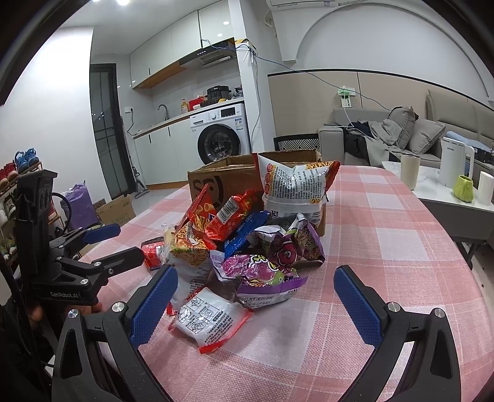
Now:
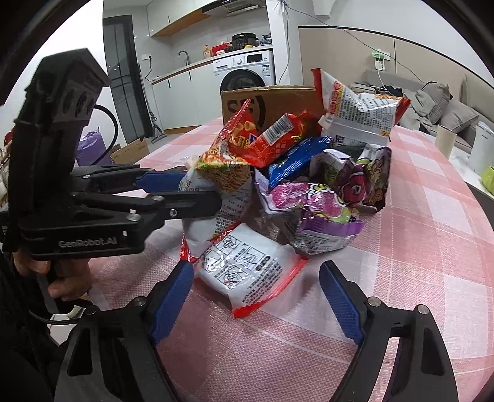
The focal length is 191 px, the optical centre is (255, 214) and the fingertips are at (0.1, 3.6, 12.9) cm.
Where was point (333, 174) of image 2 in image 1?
[266, 245]
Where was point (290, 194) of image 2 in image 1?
[236, 265]
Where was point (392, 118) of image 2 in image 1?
[320, 185]
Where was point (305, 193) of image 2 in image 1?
[246, 264]
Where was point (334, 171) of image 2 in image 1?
[266, 243]
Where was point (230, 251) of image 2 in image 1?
[196, 308]
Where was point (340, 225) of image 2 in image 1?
[271, 286]
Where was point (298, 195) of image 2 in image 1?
[241, 266]
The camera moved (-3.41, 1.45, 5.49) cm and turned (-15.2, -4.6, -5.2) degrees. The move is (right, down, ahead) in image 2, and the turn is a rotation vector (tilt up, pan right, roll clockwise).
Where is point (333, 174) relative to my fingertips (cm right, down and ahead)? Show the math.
Same point in image 1: (266, 245)
Lens distortion: too large to triangulate
Estimated depth ≈ 14.4 cm
Right of the camera ≈ 6.4 cm
Down from the camera ≈ -3.3 cm
Offset = (right, down, depth) - fingertips = (6.4, -3.3, 14.4) - (0.1, 3.6, 12.9) = (6.3, -6.9, 1.5) cm
Is that point where the fingertips would close? no
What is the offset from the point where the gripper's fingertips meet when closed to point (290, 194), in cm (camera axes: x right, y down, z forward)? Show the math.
Same point in image 1: (236, 265)
Lens distortion: small
With the camera's turn undone = (236, 265) rotated by (15.2, 4.6, 5.2) degrees = (250, 212)
Disparity in x = 250 - 290 = -40 px
Pixels from centre = 250 - 255 = -5 px
Depth = (focal length · move right - pixels from centre · move ahead) / disparity = (191 · (-3.41) - (-5) · 5.49) / (-40) = (-651.31 - (-27.45)) / (-40) = -623.86 / (-40) = 15.6 cm
Right of the camera = (x - centre x) · depth / focal length = (290 - 255) · 15.6 / 191 = 2.9 cm
Down from the camera = (y - centre y) · depth / focal length = (194 - 214) · 15.6 / 191 = -1.6 cm
Offset = (right, down, depth) - fingertips = (2.9, -1.6, 15.6) - (0.1, 3.6, 12.9) = (2.8, -5.2, 2.7) cm
Is that point where the fingertips would close? no
